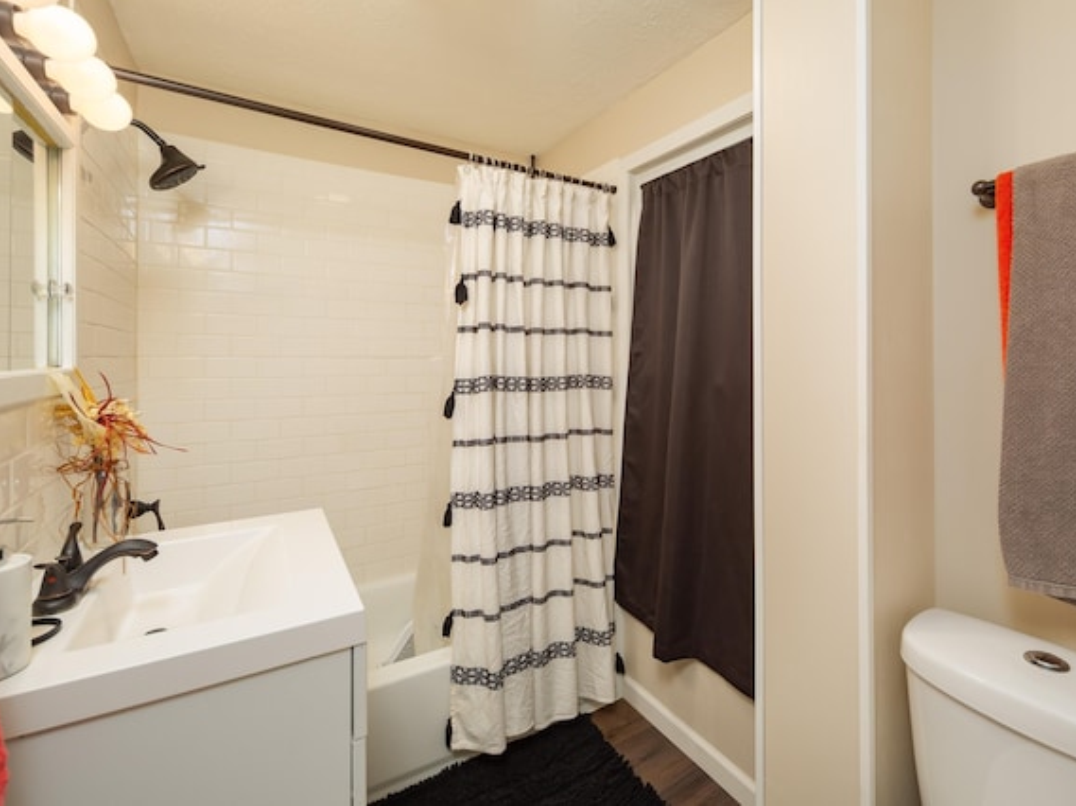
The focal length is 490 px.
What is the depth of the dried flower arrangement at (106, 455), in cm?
110.9
